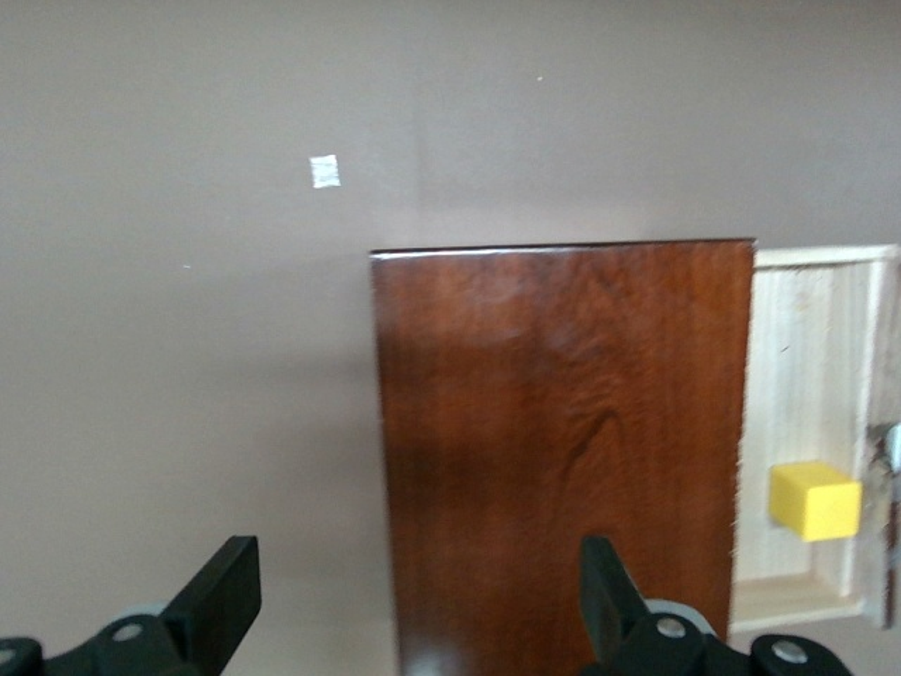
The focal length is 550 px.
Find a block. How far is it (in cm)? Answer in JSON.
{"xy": [814, 499], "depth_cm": 45.6}
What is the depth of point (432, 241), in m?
0.55
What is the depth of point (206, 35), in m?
0.50
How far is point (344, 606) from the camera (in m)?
0.61
